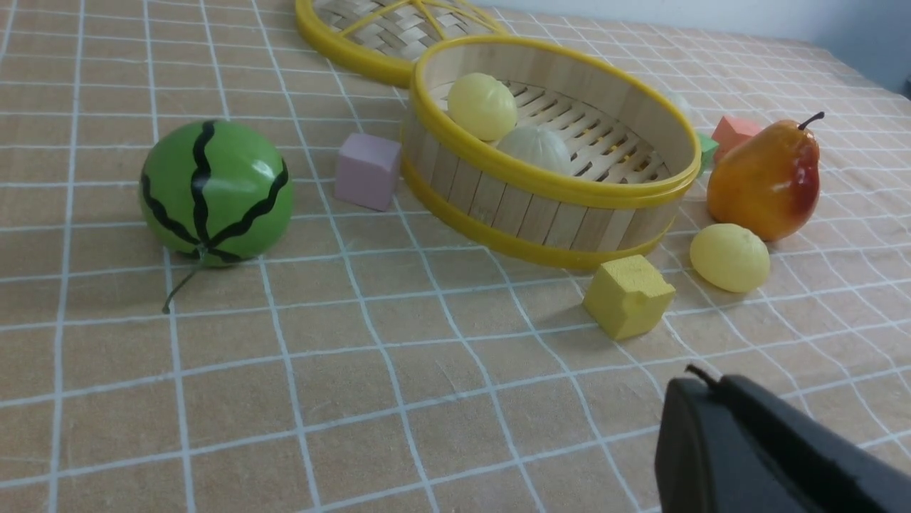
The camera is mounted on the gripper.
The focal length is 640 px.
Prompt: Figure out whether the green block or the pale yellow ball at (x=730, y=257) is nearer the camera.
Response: The pale yellow ball is in front.

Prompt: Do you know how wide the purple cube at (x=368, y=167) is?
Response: 0.040 metres, roughly.

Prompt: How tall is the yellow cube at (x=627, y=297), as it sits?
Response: It stands 0.037 metres high.

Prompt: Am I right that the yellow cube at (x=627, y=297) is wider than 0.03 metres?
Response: Yep

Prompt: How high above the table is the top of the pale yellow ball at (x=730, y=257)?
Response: Its top is 0.040 metres up.

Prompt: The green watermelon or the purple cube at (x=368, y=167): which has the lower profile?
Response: It's the purple cube.

